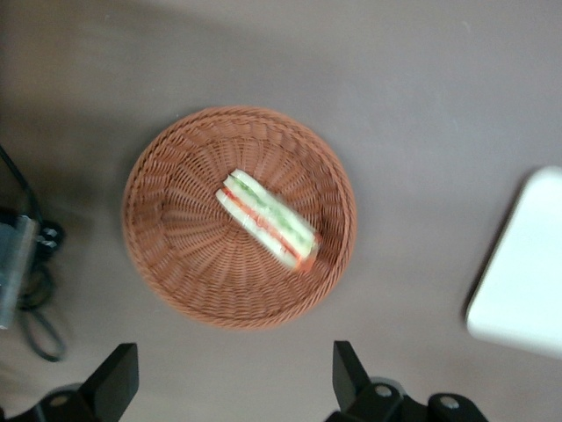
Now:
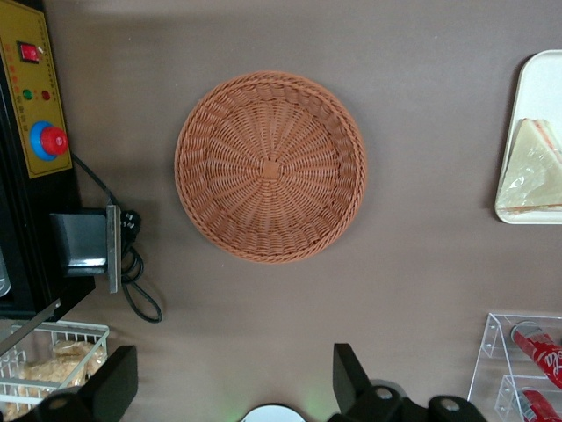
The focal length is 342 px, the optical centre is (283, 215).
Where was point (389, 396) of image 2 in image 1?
on the gripper
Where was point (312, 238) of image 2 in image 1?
[271, 307]
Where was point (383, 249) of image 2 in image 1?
[344, 329]
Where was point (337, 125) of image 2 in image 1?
[332, 190]
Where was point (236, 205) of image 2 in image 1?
[192, 248]
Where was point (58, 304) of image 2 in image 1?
out of view
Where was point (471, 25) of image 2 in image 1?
[492, 122]
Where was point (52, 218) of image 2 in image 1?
out of view
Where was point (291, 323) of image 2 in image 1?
[222, 389]
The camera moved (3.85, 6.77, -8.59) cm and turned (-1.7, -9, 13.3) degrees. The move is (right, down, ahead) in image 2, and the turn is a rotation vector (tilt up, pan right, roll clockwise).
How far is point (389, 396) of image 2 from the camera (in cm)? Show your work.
Match in image 1: it moves with the camera, so can't triangulate
Estimated depth: about 10.3 cm
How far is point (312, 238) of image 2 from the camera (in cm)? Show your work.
Match in image 1: (271, 307)
Lens distortion: small
Corrected for the turn = (271, 307) rotated by (1.7, 9, -13.3) degrees = (345, 291)
Parallax in y = 291 - 238 = 53 px
Pixels from centre = 291 - 215 = 76 px
Depth = (focal length * move down - pixels from centre * move ahead) / parallax = (342 * 6.77 - 76 * (-8.59)) / 53 = (2315.34 - (-652.84)) / 53 = 2968.18 / 53 = 56.0 cm
